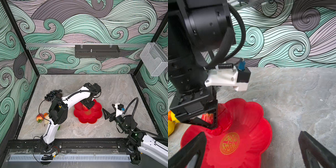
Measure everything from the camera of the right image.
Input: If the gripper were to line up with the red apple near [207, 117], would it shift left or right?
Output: Pretty sure it's left.
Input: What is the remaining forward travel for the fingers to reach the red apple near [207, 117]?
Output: Roughly 98 millimeters ahead of the tips.
